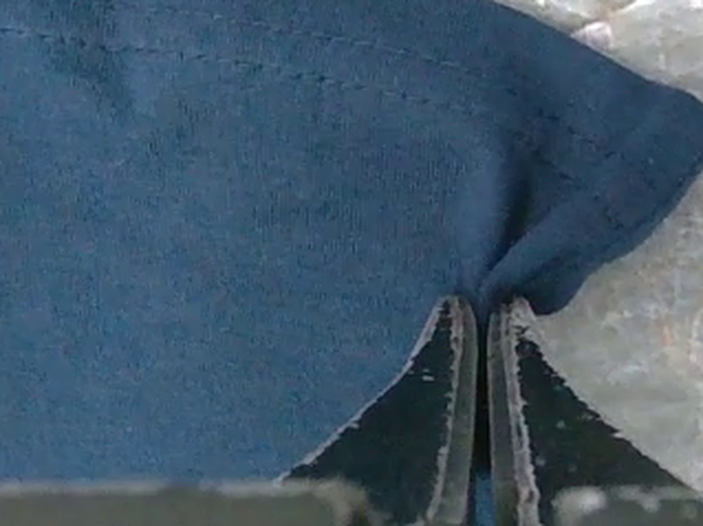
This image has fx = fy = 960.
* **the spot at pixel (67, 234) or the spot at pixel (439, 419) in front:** The spot at pixel (439, 419)
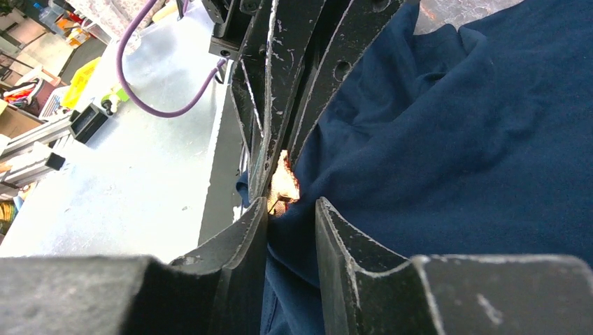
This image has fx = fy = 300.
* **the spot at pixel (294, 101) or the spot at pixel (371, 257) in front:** The spot at pixel (371, 257)
